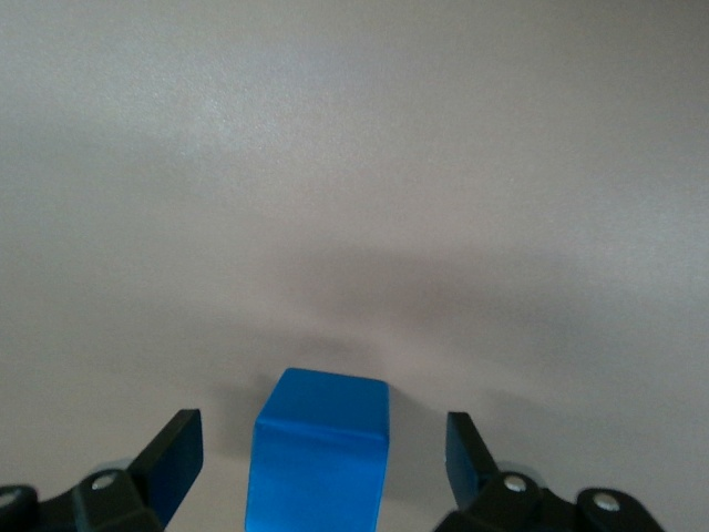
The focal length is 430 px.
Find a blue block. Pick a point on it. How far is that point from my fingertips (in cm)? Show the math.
Where the fingertips would meet: pixel (329, 423), depth: about 16.4 cm
Blue block: pixel (321, 431), depth: about 14.9 cm
Ahead = object depth - fingertip depth = 14.9 - 16.4 = -1.5 cm
Right of the fingertips: about -0.2 cm
Down from the fingertips: about -0.3 cm
Straight-line distance = sqrt(ahead^2 + right^2 + down^2) = sqrt((-1.5)^2 + (-0.2)^2 + (-0.3)^2) = 1.5 cm
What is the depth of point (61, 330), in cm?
19.8
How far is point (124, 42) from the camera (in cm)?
17.4
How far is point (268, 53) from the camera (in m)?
0.17
